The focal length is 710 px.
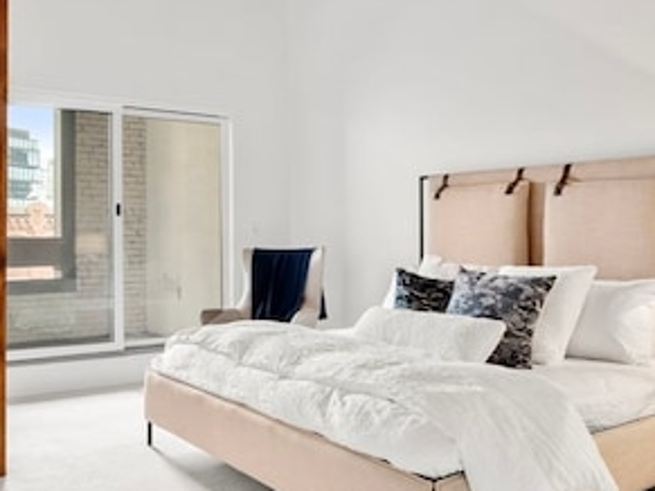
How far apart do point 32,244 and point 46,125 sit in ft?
2.84

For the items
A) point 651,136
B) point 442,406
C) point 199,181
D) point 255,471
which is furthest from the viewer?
point 199,181

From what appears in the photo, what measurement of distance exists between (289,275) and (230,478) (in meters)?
1.89

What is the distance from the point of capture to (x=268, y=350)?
299 cm

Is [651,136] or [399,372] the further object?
[651,136]

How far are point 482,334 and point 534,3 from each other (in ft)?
7.61

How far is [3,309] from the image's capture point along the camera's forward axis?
3.17 meters

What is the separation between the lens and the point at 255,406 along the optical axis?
112 inches

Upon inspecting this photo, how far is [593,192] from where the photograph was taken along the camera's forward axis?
3934 millimetres

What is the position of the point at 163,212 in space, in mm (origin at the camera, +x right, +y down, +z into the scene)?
(-1341, -263, 5665)

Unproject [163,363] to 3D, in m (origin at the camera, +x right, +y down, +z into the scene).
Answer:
(-0.85, 0.60, 3.57)

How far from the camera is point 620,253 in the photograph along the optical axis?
3797mm

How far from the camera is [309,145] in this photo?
600 centimetres

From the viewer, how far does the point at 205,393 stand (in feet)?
10.4

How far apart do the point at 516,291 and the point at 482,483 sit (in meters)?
1.30

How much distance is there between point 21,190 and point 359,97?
2.60 metres

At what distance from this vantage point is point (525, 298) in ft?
10.8

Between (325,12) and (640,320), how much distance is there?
360 cm

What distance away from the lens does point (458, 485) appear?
85.0 inches

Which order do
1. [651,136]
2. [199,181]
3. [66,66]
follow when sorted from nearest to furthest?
1. [651,136]
2. [66,66]
3. [199,181]

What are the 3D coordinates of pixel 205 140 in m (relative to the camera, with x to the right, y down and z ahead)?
(-1.02, -0.87, 5.85)

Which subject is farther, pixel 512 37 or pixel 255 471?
pixel 512 37
